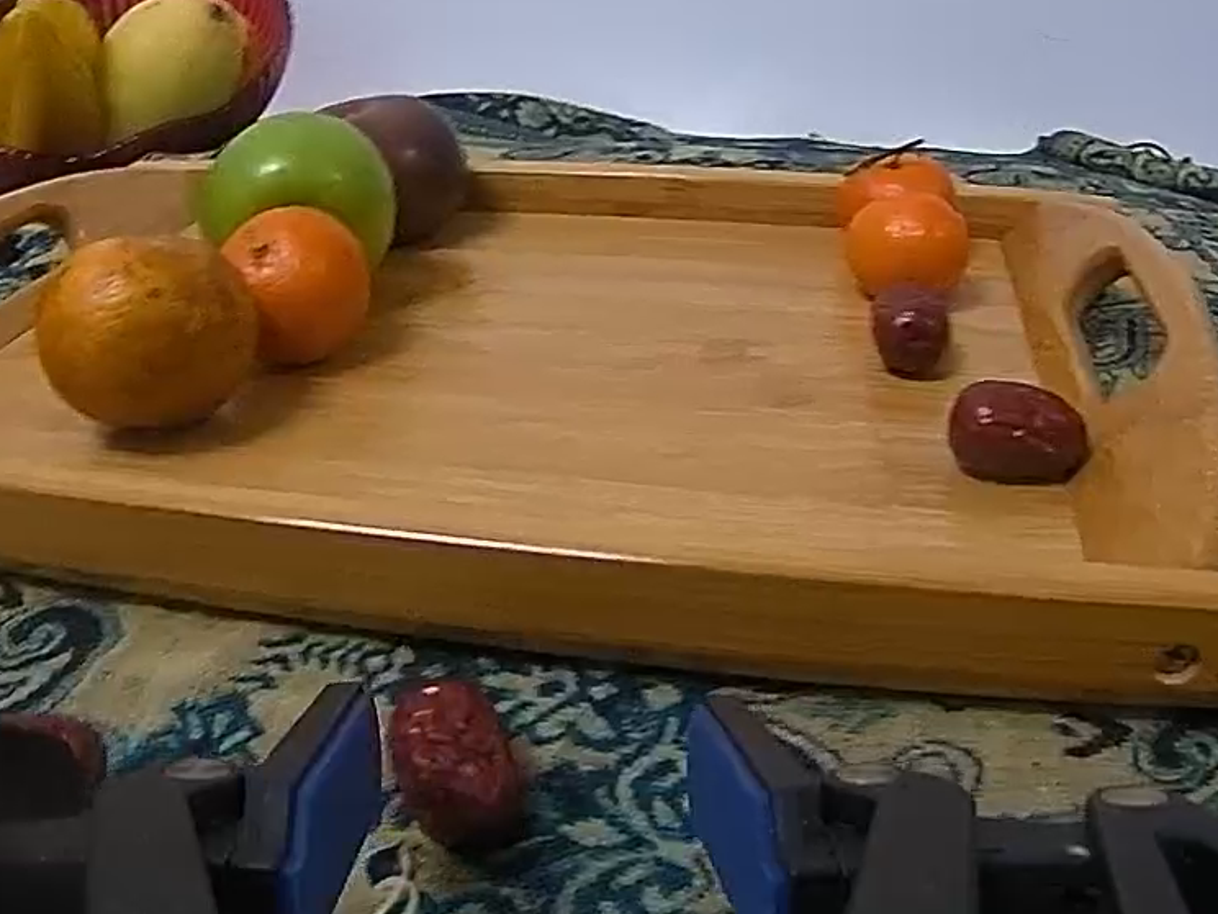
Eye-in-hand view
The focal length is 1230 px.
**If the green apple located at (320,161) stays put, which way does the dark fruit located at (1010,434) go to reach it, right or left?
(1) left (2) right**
(1) left

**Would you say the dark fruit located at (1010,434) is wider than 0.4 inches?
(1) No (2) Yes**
(2) Yes

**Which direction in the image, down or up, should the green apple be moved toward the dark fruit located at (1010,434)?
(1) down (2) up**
(1) down

